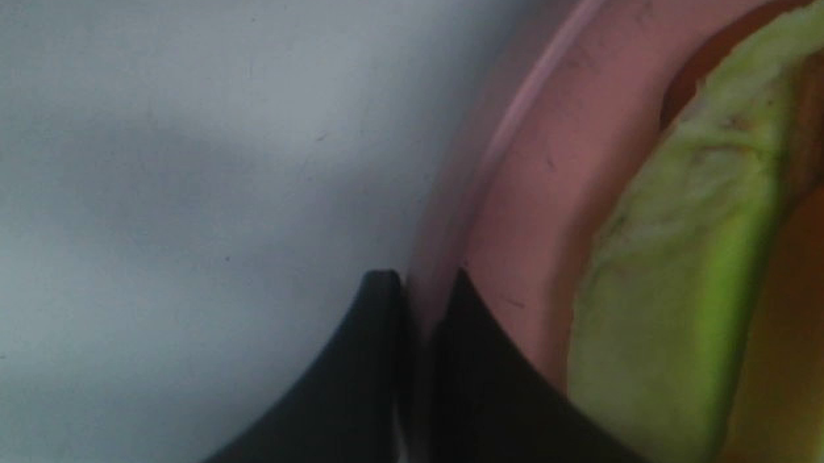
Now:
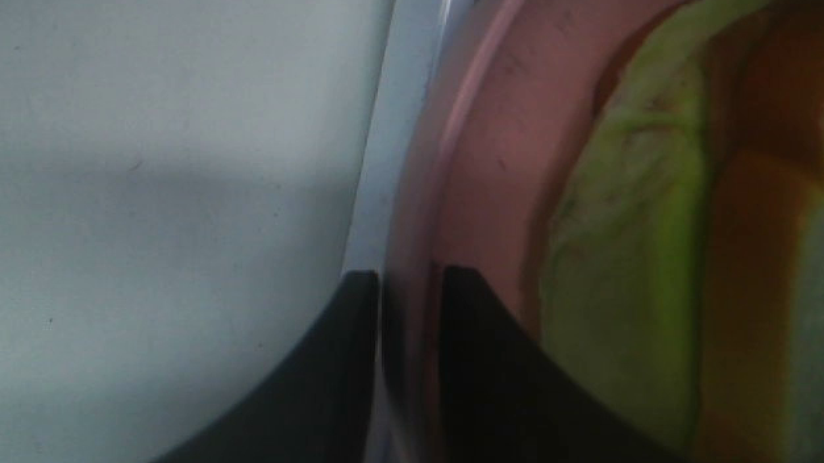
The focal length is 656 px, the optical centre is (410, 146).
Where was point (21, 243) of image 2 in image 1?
[219, 190]
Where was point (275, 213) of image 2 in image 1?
[421, 201]
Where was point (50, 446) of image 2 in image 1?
[203, 371]
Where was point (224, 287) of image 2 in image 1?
[367, 258]
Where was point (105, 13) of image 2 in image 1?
[325, 4]
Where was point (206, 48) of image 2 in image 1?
[396, 46]
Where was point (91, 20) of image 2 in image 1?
[312, 8]
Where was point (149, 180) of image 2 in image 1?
[328, 154]
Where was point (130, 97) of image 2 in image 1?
[329, 80]
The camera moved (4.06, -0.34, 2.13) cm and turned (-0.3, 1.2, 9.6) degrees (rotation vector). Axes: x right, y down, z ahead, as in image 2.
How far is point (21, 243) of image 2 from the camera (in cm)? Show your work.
Same point in image 1: (219, 190)
Lens distortion: small
With the camera's turn undone = (219, 190) rotated by (0.3, -1.2, -9.6) degrees = (214, 219)
Shift in x = 214 - 21 = 193 px
Pixels from centre = 214 - 410 = -196 px
Depth = (focal length * move right - pixels from centre * move ahead) / shift = (656 * 4.06 - (-196) * 2.13) / 193 = (2663.36 - (-417.48)) / 193 = 3080.84 / 193 = 16.0 cm
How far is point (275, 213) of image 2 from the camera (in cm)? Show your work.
Same point in image 1: (421, 201)
Lens distortion: small
With the camera's turn undone = (421, 201) rotated by (0.3, -1.2, -9.6) degrees = (416, 196)
Shift in x = 416 - 275 = 141 px
Pixels from centre = 416 - 410 = 6 px
Depth = (focal length * move right - pixels from centre * move ahead) / shift = (656 * 4.06 - 6 * 2.13) / 141 = (2663.36 - 12.78) / 141 = 2650.58 / 141 = 18.8 cm
